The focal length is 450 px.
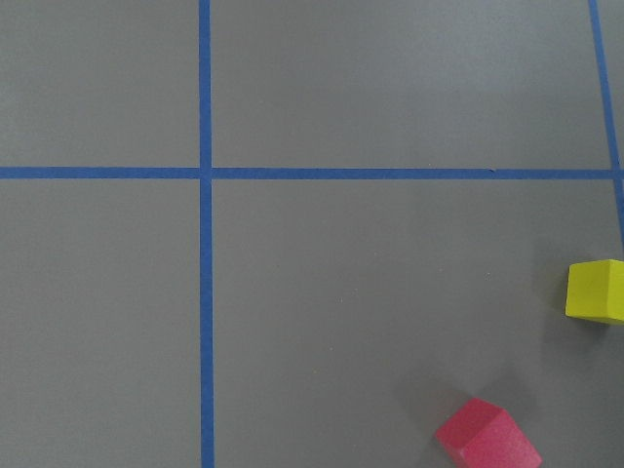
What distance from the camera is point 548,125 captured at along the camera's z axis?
0.440 m

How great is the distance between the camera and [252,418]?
36.5 cm

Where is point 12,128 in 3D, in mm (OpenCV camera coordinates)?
(-244, -88, 367)

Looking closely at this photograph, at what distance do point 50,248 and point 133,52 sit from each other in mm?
179

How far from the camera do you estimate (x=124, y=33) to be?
15.35 inches

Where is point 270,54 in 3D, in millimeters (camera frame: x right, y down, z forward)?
(-37, -164, 407)

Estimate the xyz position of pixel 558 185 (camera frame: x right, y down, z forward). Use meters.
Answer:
(0.236, -0.048, 0.433)

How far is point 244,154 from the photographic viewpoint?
392 mm

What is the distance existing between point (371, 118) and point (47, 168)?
0.278m

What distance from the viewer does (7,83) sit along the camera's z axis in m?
0.371

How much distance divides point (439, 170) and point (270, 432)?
0.890 feet

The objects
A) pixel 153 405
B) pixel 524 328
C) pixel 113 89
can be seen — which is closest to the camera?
pixel 153 405

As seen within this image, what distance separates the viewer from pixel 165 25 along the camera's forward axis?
0.396 m

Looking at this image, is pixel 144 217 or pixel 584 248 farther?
pixel 584 248

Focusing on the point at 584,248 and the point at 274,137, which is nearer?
the point at 274,137

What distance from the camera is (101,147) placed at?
0.375 meters

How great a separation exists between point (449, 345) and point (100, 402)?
29.0 centimetres

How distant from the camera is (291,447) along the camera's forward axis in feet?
1.204

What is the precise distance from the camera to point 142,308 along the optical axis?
0.363 metres

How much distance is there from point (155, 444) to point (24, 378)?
0.111 meters

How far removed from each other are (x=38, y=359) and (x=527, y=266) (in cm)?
42.1

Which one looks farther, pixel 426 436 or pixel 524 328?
pixel 524 328

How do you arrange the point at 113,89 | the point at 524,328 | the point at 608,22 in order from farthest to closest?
the point at 608,22
the point at 524,328
the point at 113,89
